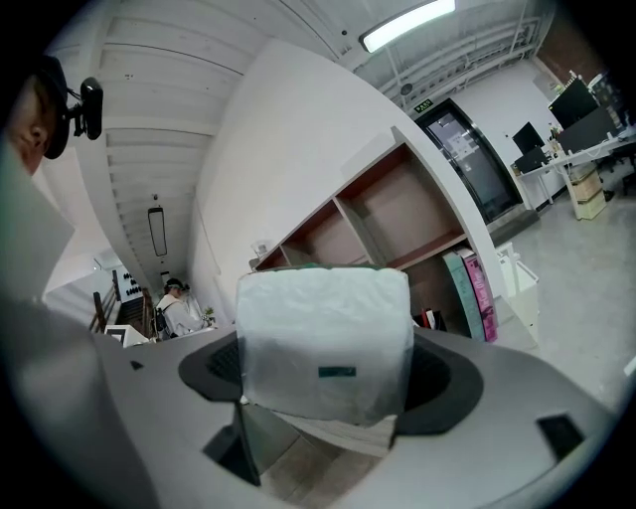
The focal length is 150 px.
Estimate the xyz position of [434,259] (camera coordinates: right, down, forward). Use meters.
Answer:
(0.368, 0.019, 0.418)

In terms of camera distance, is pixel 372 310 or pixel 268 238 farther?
pixel 268 238

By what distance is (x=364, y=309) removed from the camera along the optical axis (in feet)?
0.198

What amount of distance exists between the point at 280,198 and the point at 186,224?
2609 mm

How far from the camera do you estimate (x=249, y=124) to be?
0.794 metres

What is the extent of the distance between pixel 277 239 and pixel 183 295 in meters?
4.793

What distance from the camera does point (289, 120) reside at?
2.014ft

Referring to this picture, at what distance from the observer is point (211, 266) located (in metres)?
1.705

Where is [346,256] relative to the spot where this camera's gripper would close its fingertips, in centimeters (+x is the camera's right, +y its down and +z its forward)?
(11.2, -4.0, 50.2)

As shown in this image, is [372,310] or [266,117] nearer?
[372,310]

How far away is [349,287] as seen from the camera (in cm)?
6.2

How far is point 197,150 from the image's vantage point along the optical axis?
4.137 ft

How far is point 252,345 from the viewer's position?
0.203ft

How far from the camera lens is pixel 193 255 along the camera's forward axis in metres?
2.346

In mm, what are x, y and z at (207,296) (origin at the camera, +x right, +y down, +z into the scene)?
(-2057, 776, 2294)

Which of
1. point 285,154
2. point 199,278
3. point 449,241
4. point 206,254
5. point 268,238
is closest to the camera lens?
point 449,241

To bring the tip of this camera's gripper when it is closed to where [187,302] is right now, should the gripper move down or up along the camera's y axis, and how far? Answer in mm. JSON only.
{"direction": "down", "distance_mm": 1250}

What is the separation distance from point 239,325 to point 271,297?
0.90 inches

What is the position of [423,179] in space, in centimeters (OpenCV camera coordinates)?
(30.9, -22.4, 37.2)

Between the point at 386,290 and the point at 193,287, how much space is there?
472.6 centimetres

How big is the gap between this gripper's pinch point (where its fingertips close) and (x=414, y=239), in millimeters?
476

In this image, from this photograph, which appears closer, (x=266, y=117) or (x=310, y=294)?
(x=310, y=294)

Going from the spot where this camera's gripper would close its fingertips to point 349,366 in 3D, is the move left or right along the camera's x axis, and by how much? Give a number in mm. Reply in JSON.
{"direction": "right", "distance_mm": 20}

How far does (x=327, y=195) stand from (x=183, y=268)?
4642 mm

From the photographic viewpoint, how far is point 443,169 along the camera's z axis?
0.346m

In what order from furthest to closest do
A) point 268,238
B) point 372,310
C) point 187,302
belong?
point 187,302, point 268,238, point 372,310

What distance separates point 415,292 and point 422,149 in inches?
18.84
